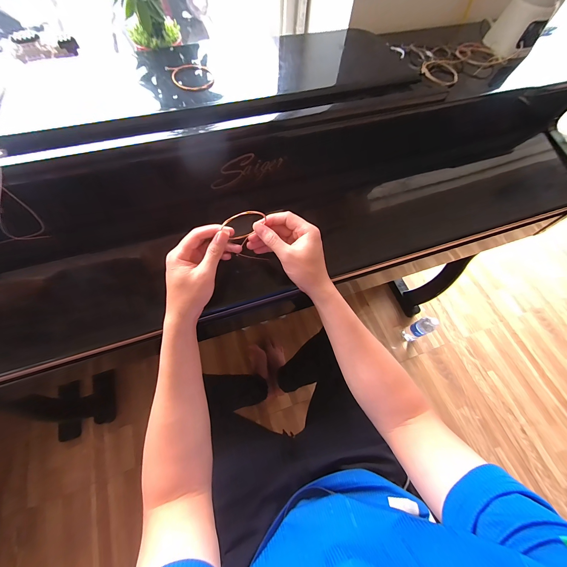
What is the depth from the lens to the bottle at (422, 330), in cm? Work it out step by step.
Opposite edges: (403, 338), (437, 318)
Physical span parallel to the image plane ≈ 16.3 cm
Span in the image = √((437 − 403)² + (338 − 318)²) = 39 px
Focal length ≈ 260 px
Distance from the camera = focal length × physical span / span in the image = 260 × 16.3 / 39 = 108.7 cm
